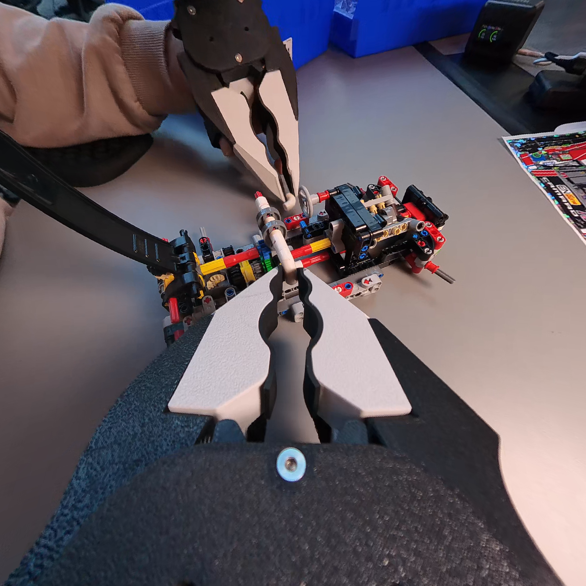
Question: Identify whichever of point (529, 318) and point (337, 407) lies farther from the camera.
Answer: point (529, 318)

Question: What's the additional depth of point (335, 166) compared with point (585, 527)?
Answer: 15.8 cm

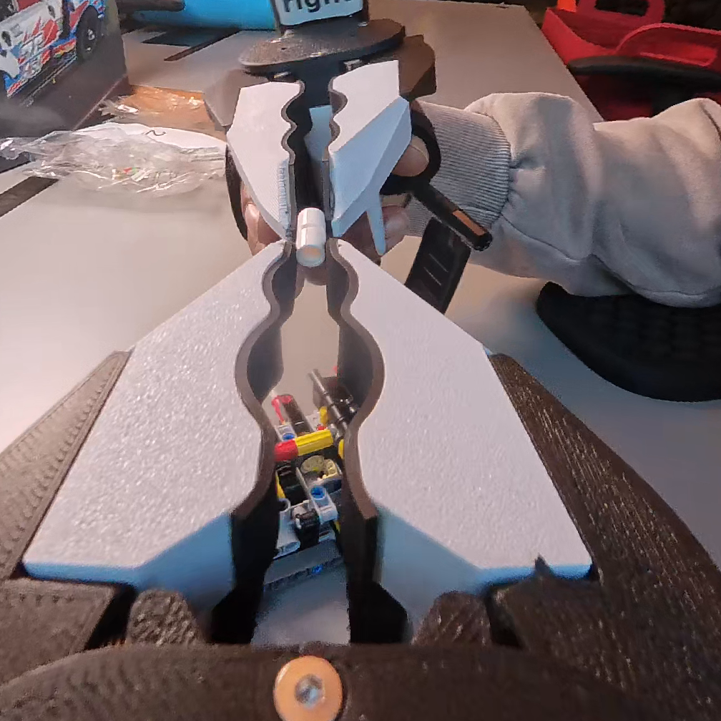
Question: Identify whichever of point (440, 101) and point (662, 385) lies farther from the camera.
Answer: point (440, 101)

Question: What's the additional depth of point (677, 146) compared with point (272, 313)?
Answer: 25.8 cm

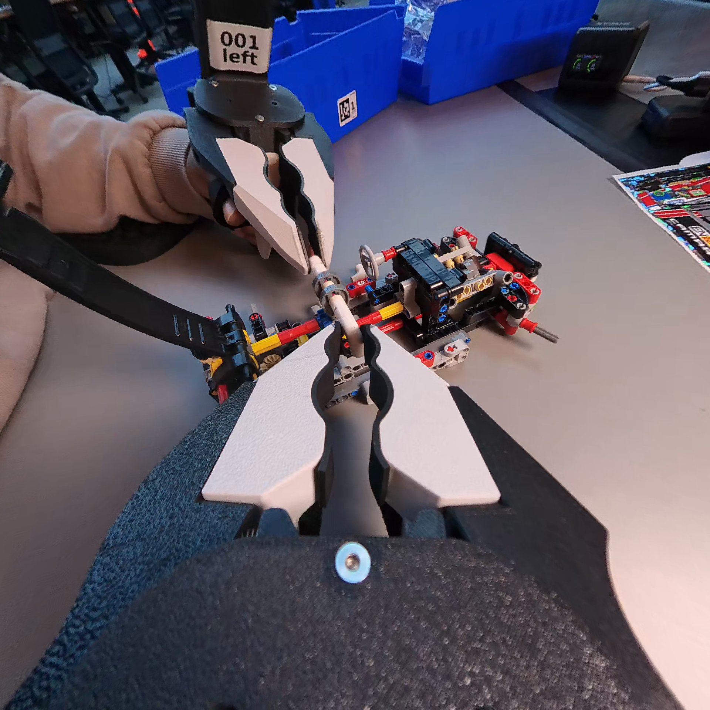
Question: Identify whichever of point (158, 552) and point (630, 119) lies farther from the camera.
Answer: point (630, 119)

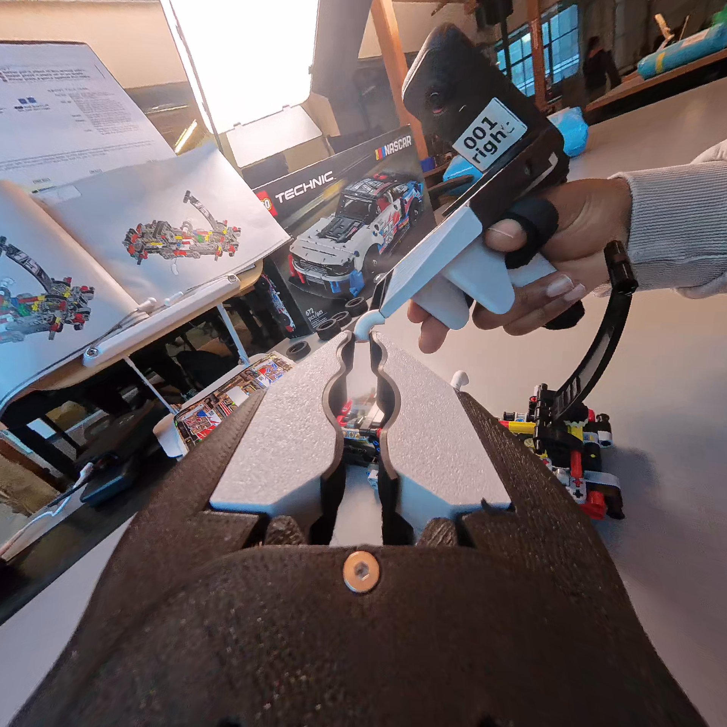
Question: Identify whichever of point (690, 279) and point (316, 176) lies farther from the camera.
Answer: point (316, 176)

